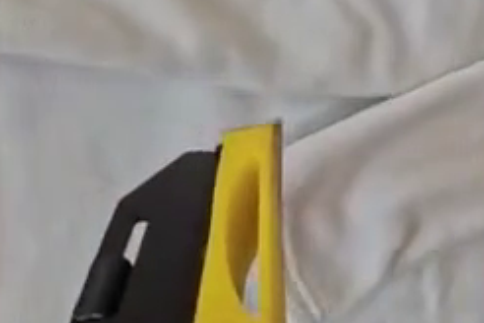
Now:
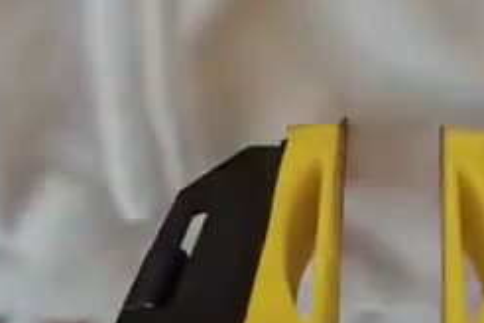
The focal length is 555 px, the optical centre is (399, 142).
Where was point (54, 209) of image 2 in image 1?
out of view
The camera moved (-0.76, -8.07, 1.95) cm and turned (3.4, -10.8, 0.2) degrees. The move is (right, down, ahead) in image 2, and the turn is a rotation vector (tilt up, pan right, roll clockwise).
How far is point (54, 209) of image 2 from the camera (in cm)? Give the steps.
Same point in image 1: out of view, so can't triangulate
Depth ≈ 16.2 cm
